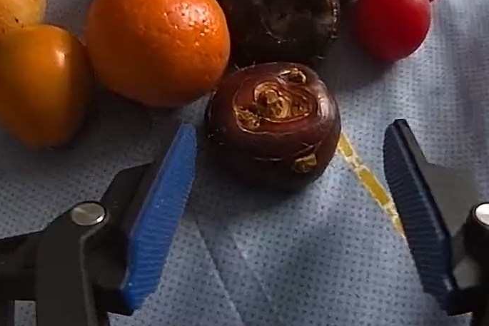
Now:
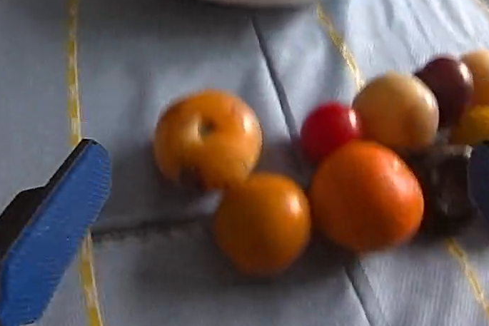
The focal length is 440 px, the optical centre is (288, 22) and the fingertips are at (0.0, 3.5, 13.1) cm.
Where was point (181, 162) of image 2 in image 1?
out of view
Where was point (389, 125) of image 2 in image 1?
out of view
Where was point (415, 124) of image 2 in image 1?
out of view
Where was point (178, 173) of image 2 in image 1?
out of view
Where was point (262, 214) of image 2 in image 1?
[19, 70]
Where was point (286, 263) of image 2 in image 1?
[65, 128]
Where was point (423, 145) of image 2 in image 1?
out of view
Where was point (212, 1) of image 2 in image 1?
out of view
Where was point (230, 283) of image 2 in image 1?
[26, 164]
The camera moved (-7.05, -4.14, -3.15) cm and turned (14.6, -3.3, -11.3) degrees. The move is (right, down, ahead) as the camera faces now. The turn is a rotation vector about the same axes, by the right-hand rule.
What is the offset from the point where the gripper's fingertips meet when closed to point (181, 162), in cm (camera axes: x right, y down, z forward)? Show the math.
Match in image 1: out of view, so can't triangulate
Depth ≈ 15.9 cm
Right of the camera ≈ -4.1 cm
Down from the camera ≈ 5.4 cm
Offset = (right, down, depth) - fingertips = (-4.1, 5.4, 15.9) - (0.0, 3.5, 13.1) = (-4.1, 1.9, 2.8) cm
Would the fingertips close on that exact spot? no
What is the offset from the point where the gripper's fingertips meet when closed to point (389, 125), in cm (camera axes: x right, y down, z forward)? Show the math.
Match in image 1: out of view, so can't triangulate
Depth ≈ 19.8 cm
Right of the camera ≈ 4.7 cm
Down from the camera ≈ 4.8 cm
Offset = (right, down, depth) - fingertips = (4.7, 4.8, 19.8) - (0.0, 3.5, 13.1) = (4.7, 1.3, 6.7) cm
Would the fingertips close on that exact spot? no
